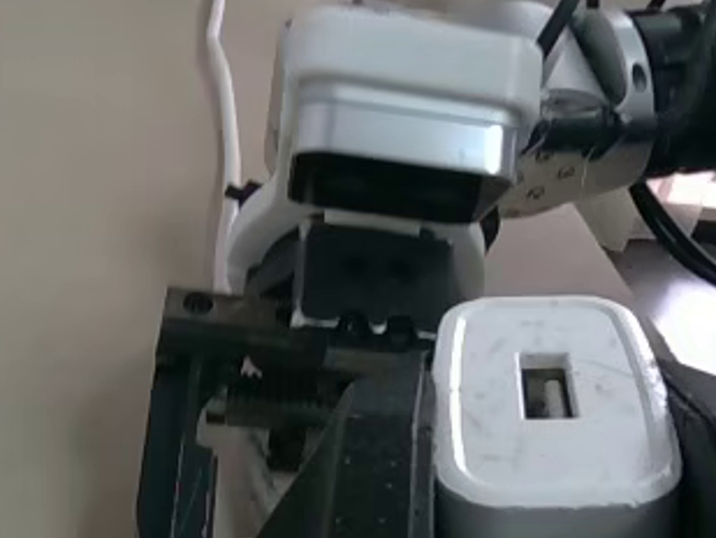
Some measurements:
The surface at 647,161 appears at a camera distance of thirty centimetres.
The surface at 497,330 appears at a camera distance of nine centimetres.
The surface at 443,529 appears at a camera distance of eight centimetres.
